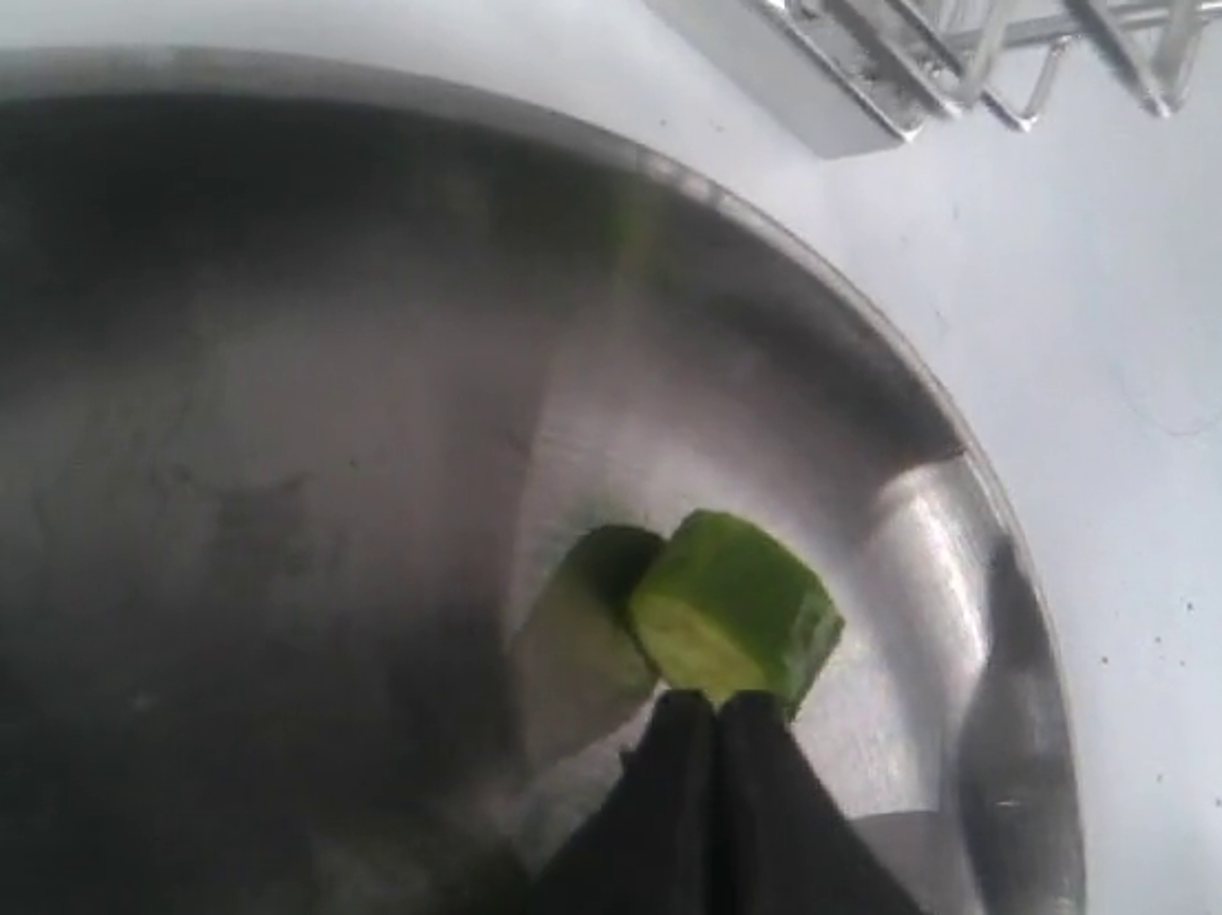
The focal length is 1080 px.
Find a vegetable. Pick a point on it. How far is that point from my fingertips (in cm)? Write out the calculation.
Where the fingertips would meet: at (719, 771), depth ≈ 12.0 cm
Vegetable: at (730, 613), depth ≈ 13.4 cm
Ahead = object depth − fingertip depth = 13.4 − 12.0 = 1.4 cm
Right of the fingertips ≈ 0.2 cm
Down from the fingertips ≈ -1.6 cm
Total distance = √(ahead² + right² + down²) = √(1.4² + 0.2² + (-1.6)²) = 2.1 cm
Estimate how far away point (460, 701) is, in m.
0.136
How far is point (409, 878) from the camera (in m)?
0.129
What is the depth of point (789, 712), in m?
0.138
